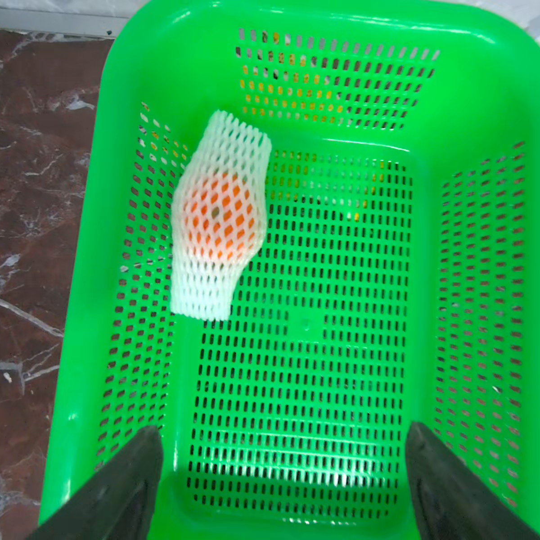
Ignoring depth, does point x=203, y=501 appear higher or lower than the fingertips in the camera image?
Point x=203, y=501 is lower in the camera image.
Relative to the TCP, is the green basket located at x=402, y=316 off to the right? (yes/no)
yes
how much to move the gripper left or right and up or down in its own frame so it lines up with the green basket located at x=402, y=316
Move 0.100 meters right and 0.058 meters down.
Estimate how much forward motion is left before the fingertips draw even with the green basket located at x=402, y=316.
That'd be 0.145 meters.
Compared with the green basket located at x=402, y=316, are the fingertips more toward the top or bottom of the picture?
The fingertips are closer to the bottom edge than the green basket located at x=402, y=316.
